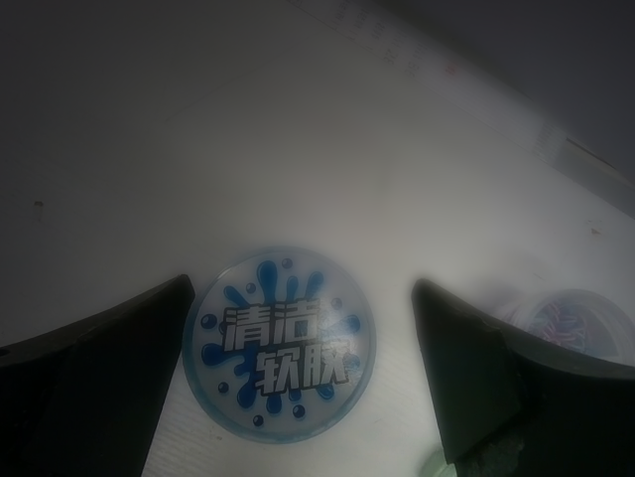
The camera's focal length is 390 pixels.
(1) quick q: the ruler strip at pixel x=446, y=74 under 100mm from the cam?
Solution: nope
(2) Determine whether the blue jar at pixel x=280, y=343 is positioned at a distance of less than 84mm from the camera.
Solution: nope
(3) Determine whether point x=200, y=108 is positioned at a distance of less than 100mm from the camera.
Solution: nope
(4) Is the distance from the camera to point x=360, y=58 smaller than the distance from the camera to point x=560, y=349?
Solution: nope
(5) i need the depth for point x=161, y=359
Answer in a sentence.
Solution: Relative to the camera, point x=161, y=359 sits at a depth of 120mm.
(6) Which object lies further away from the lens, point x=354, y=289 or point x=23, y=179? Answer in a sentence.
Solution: Comparing point x=354, y=289 with point x=23, y=179, the object at greater depth is point x=23, y=179.
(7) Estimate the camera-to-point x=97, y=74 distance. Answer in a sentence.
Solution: From the lens, point x=97, y=74 is about 198mm away.
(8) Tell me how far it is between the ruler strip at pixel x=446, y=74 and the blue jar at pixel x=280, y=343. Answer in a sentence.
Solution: The blue jar at pixel x=280, y=343 lies at a distance from the ruler strip at pixel x=446, y=74 of about 198mm.
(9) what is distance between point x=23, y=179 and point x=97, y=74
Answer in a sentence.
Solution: The distance from point x=23, y=179 to point x=97, y=74 is 64mm.
